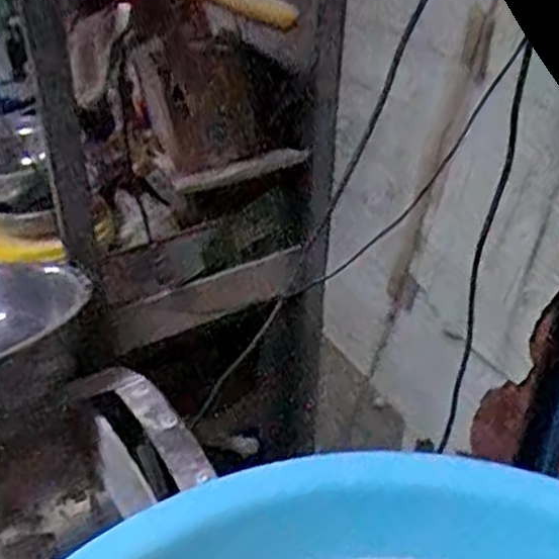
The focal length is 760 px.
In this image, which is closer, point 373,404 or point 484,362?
point 484,362

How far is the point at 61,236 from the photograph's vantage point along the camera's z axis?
1062 millimetres

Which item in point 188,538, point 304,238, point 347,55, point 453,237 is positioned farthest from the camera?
point 304,238

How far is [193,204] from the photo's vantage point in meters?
1.106

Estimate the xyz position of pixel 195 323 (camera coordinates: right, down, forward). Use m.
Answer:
(-0.133, 0.071, 1.202)

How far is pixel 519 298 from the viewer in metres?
0.886

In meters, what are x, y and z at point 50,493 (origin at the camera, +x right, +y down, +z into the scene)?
(-0.314, 0.294, 1.024)

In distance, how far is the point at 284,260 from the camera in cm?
120.0

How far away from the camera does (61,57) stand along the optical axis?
105.9 centimetres

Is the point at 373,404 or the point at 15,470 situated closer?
the point at 15,470

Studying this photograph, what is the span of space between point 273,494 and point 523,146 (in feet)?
1.617

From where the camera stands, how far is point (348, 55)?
107.3 cm

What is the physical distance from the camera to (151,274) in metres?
1.137

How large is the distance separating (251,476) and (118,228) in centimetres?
75.5

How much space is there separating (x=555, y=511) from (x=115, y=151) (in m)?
0.878

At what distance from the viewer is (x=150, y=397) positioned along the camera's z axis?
0.836 meters

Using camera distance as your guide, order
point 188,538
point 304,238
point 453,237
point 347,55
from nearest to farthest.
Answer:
1. point 188,538
2. point 453,237
3. point 347,55
4. point 304,238

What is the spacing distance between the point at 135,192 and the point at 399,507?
0.816 meters

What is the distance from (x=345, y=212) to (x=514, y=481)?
0.772 m

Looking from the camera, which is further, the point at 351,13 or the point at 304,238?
the point at 304,238

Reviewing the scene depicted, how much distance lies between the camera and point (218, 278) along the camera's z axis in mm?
1171

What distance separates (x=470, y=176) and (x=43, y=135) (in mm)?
624

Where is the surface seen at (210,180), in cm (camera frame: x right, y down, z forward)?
(-9.8, -14.0, 107.9)
